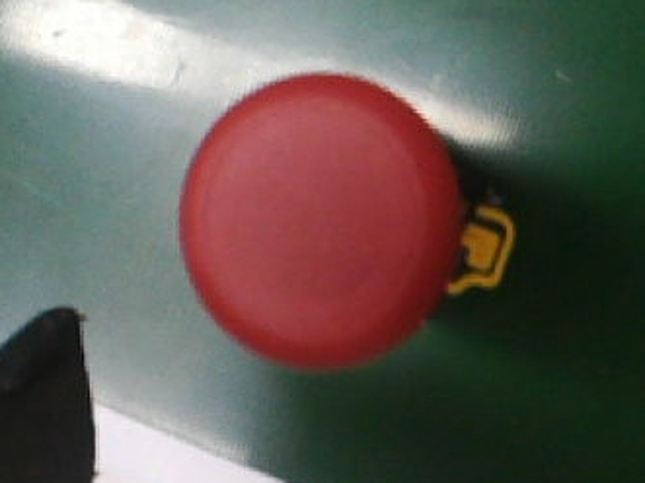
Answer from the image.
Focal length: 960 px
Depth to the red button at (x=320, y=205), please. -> 12 centimeters
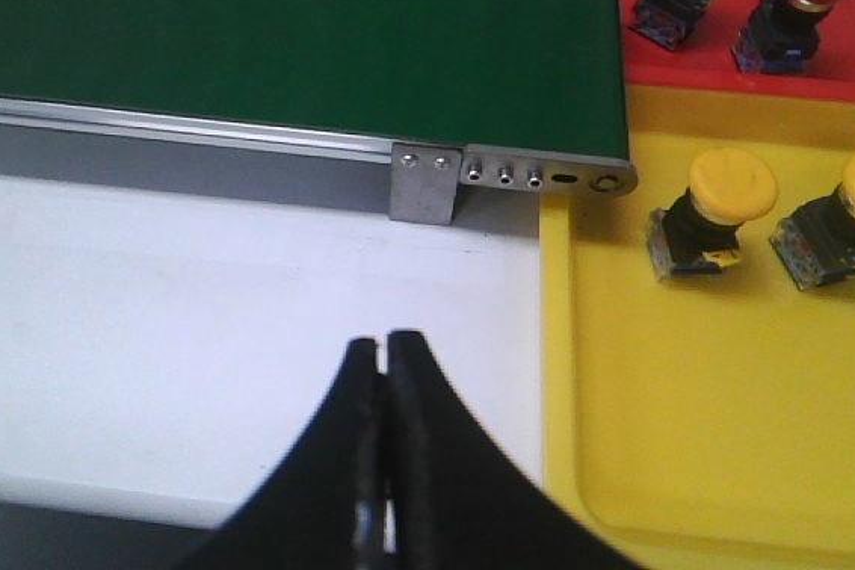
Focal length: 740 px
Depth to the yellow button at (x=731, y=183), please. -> 32 centimeters
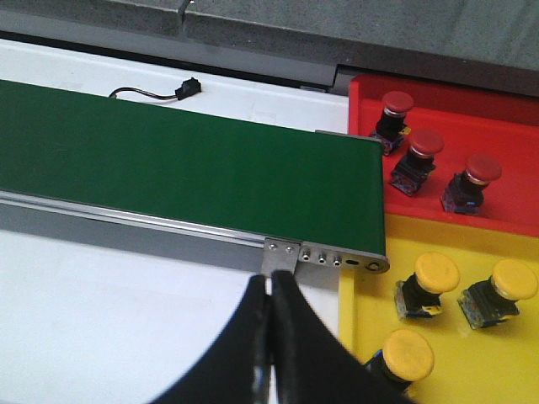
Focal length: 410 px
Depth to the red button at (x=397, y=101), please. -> 50 centimeters
